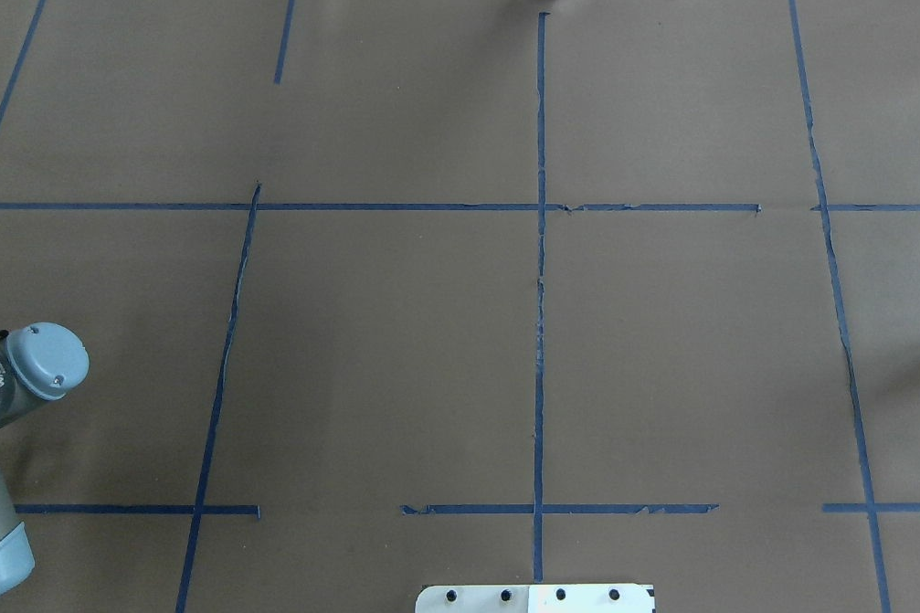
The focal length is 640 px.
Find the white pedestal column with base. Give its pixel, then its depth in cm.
(487, 597), 71.0 cm
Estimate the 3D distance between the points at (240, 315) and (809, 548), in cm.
76.1
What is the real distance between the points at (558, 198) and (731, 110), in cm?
30.2
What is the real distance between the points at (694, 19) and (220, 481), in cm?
94.3
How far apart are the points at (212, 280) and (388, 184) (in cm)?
26.6
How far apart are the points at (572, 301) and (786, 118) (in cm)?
43.2
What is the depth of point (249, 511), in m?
0.756
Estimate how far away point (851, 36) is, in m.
1.011
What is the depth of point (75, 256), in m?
0.862
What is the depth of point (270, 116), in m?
0.942
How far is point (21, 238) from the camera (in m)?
0.870
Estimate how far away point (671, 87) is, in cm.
97.3
